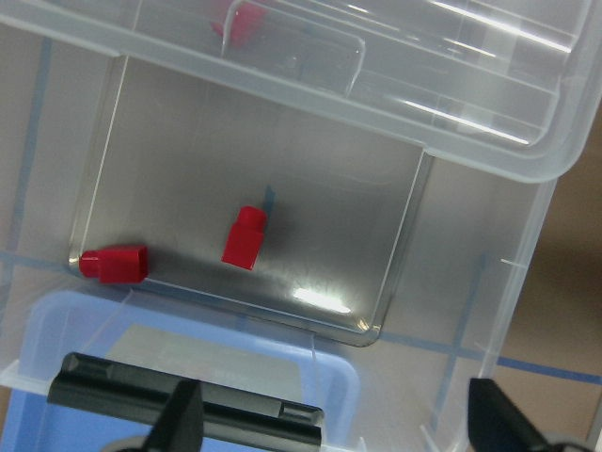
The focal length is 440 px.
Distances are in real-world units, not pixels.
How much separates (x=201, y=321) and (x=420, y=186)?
0.259 metres

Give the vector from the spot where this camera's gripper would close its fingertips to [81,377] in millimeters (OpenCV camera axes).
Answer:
(-155, 38, 117)

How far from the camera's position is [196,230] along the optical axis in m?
0.435

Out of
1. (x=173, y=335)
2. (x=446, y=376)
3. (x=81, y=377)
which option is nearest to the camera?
(x=81, y=377)

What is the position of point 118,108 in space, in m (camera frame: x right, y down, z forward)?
(-0.177, -0.112, 0.415)

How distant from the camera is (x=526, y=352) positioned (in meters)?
0.486

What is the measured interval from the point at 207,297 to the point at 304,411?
18.8cm

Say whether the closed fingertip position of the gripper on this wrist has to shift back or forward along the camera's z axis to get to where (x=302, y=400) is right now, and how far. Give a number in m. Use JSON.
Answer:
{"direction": "forward", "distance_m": 0.148}

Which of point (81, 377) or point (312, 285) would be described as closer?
point (81, 377)

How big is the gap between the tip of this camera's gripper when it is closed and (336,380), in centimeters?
29.0

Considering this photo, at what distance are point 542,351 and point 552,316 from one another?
0.041 metres

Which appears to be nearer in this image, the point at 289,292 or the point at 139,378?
the point at 139,378

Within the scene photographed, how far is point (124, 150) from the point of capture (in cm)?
42.0

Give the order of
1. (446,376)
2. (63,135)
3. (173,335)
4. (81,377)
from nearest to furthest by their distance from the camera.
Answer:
(81,377), (173,335), (63,135), (446,376)

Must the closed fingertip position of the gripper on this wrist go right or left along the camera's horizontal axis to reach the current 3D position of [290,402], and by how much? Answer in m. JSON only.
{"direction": "left", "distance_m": 0.022}

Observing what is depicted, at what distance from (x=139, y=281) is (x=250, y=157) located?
158 millimetres

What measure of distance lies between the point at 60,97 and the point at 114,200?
10.7 centimetres

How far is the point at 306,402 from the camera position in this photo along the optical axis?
308 millimetres

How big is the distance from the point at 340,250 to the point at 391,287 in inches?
2.70

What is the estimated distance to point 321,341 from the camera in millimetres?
459

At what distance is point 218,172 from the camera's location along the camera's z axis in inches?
16.95

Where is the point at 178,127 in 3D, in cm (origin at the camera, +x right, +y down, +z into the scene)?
(-12.3, -9.5, 42.2)

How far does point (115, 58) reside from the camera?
16.11 inches

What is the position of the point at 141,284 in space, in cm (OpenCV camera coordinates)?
(-16.4, 5.9, 43.6)

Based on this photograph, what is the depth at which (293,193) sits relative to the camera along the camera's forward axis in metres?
0.440

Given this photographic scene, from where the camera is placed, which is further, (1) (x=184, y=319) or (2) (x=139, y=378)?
(1) (x=184, y=319)

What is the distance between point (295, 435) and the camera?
28.5 centimetres
